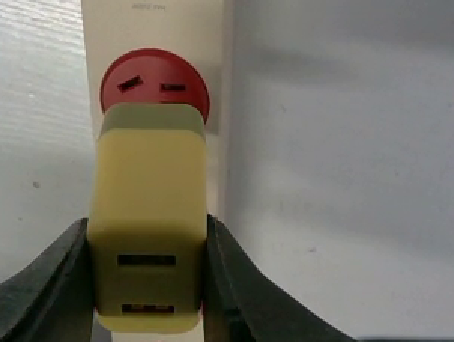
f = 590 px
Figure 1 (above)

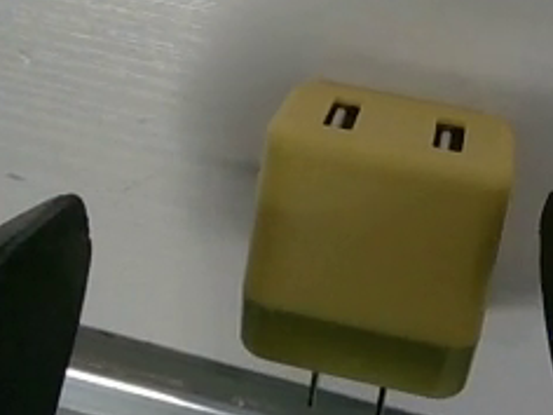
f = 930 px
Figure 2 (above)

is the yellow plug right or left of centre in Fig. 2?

Right

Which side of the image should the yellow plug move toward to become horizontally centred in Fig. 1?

Right

